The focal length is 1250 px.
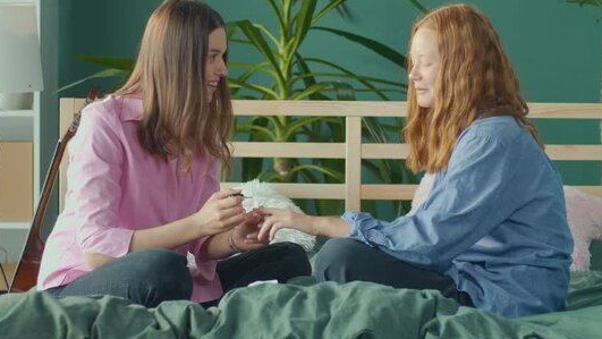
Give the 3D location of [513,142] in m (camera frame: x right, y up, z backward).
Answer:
(0.39, 0.05, -2.29)

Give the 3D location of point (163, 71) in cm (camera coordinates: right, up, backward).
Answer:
(-27, 19, -243)

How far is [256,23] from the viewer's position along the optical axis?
450 cm

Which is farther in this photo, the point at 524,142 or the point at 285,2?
the point at 285,2

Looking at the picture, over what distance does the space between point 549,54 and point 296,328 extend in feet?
9.38

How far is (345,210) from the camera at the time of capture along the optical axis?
156 inches

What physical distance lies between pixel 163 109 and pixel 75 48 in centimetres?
217

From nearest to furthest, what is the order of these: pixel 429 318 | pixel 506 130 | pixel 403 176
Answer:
pixel 429 318, pixel 506 130, pixel 403 176

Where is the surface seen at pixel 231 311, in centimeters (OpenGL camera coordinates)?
(-11, -22, -192)

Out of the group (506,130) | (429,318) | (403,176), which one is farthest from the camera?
(403,176)

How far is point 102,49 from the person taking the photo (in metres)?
4.51

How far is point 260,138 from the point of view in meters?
4.08

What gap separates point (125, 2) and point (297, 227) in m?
2.31

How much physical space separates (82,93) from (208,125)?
2.15 meters

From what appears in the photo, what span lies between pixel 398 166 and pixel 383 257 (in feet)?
5.78

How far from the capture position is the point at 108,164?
2.34 metres

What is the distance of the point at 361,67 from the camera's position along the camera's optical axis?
449cm

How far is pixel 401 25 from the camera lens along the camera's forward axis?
448cm

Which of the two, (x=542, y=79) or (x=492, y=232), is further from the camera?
(x=542, y=79)

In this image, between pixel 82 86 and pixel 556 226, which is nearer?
pixel 556 226

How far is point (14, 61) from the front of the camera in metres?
3.46

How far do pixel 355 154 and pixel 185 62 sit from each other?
1393 mm

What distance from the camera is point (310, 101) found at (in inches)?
148
